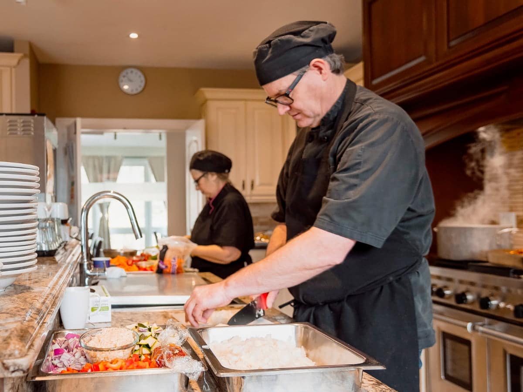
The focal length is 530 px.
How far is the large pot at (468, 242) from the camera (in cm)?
249.8
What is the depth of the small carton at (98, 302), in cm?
164.8
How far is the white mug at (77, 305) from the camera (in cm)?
144.6
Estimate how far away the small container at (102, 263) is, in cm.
241.0
